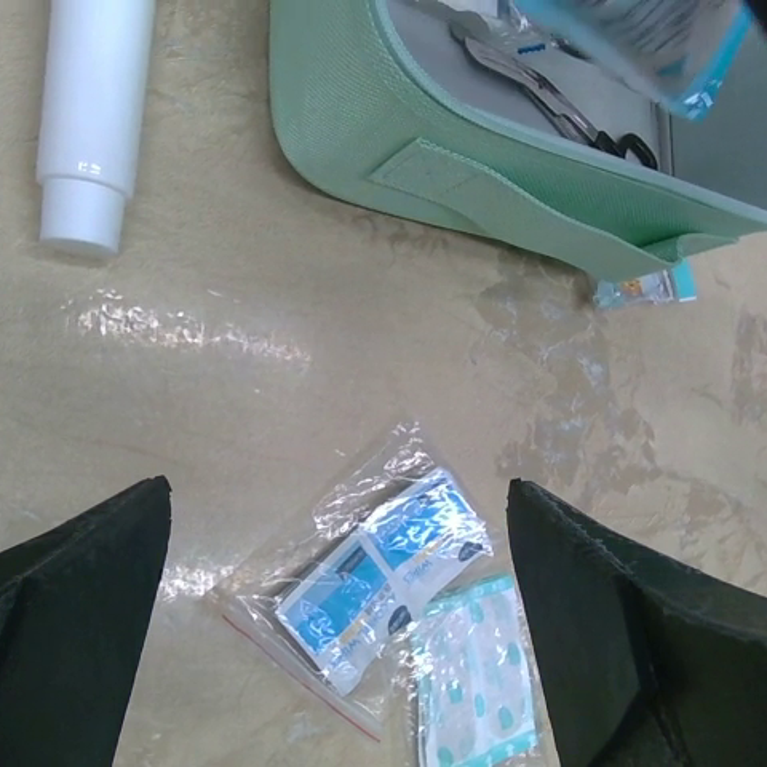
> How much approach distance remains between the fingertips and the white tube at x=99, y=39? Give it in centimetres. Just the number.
14.2
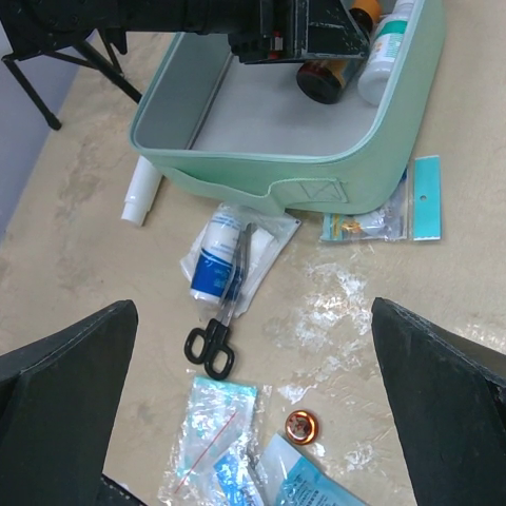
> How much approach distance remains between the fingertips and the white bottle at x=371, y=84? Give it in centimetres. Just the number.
25.4
